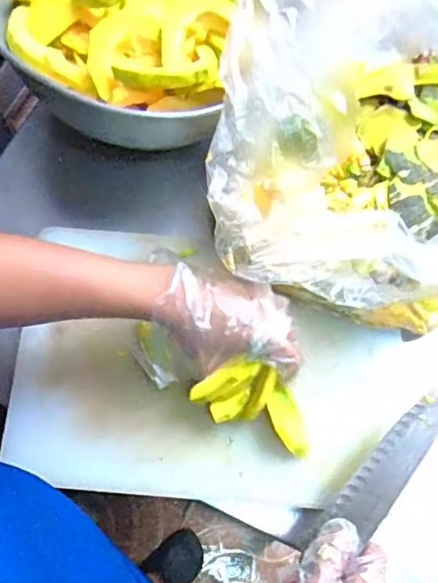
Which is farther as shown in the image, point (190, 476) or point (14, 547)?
point (190, 476)

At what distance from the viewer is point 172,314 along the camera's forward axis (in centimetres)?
39.0

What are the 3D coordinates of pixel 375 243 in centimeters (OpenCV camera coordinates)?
(12.3, -3.5, 42.0)

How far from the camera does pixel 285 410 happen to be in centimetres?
44.4

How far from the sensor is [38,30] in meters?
0.542

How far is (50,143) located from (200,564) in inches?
38.62

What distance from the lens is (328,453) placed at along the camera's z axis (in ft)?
1.474

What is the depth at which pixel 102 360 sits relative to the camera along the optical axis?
46.4 cm

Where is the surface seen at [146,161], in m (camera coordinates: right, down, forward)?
(-0.079, -0.136, 0.563)

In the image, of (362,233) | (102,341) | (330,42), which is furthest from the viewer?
(330,42)

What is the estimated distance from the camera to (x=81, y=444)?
44.1 centimetres

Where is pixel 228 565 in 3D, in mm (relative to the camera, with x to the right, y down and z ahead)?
(24, 648, 1125)

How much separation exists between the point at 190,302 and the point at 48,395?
168 mm

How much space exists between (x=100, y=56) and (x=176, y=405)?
0.337 meters

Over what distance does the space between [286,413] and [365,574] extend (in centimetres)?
14.5

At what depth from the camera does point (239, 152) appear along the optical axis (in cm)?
38.6

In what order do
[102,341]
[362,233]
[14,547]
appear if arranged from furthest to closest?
[102,341], [362,233], [14,547]

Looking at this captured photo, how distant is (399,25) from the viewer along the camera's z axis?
0.529 meters

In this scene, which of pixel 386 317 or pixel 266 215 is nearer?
pixel 266 215

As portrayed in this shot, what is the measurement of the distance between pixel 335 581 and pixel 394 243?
0.260 meters

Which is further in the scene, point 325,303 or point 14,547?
point 325,303

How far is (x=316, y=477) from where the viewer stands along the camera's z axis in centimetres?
43.7

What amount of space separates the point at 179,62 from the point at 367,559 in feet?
1.533
